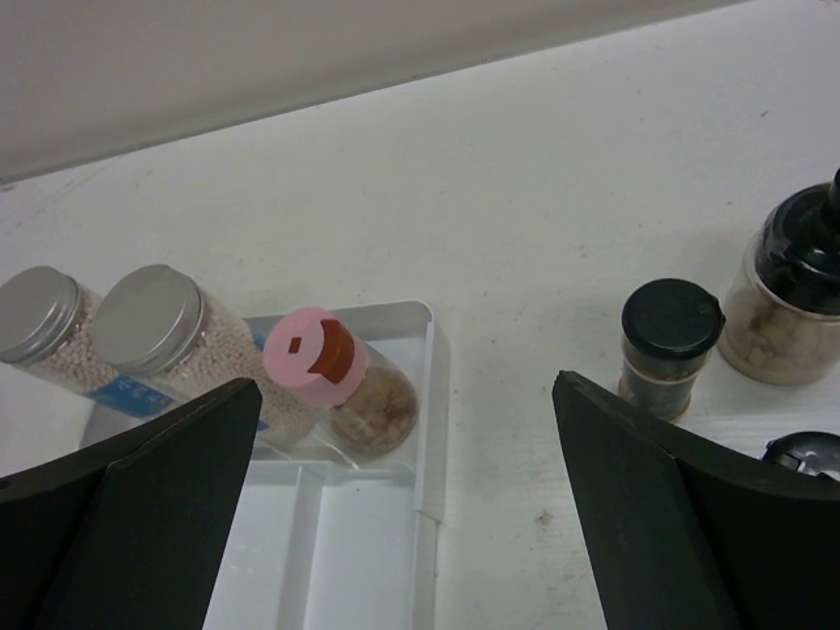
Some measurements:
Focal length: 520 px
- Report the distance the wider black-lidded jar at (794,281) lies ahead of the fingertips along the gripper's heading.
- 7 centimeters
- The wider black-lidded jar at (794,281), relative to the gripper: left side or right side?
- Right
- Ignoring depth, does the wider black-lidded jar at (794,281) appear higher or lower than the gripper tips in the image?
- Higher
